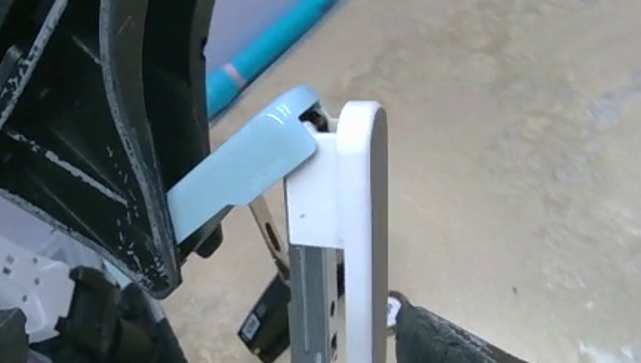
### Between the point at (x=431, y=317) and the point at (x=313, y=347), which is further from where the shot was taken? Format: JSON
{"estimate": "point at (x=313, y=347)"}

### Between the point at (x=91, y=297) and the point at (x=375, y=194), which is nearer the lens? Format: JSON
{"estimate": "point at (x=375, y=194)"}

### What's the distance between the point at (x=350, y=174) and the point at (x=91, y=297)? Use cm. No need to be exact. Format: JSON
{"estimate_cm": 42}

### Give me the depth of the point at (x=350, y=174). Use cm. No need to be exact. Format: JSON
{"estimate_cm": 19}

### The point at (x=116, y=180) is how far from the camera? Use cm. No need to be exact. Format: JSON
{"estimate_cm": 20}

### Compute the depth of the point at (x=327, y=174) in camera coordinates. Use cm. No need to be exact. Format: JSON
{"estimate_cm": 20}

